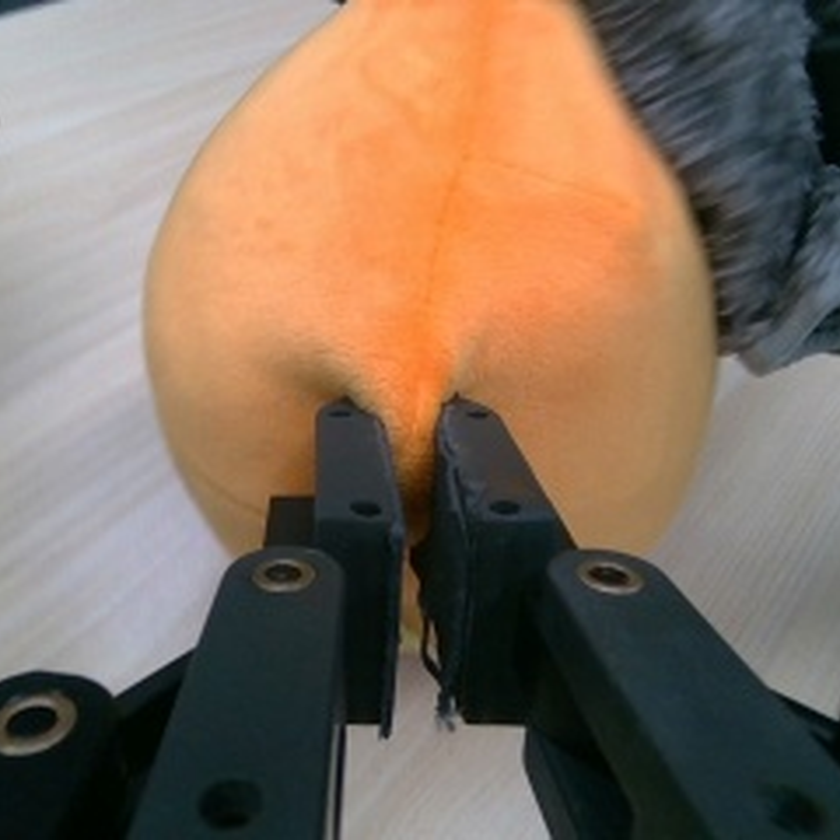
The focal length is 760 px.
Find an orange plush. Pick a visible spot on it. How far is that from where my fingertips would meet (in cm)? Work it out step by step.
Where the fingertips would meet: pixel (405, 463), depth ≈ 11.2 cm
Orange plush: pixel (432, 246), depth ≈ 10.6 cm
Forward = object depth - fingertip depth = 10.6 - 11.2 = -0.6 cm
Right of the fingertips ≈ 0.3 cm
Down from the fingertips ≈ -3.1 cm
Straight-line distance = √(forward² + right² + down²) = √((-0.6)² + 0.3² + (-3.1)²) = 3.2 cm
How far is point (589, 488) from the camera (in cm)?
12.3
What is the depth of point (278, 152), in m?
0.112
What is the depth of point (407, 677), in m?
0.194
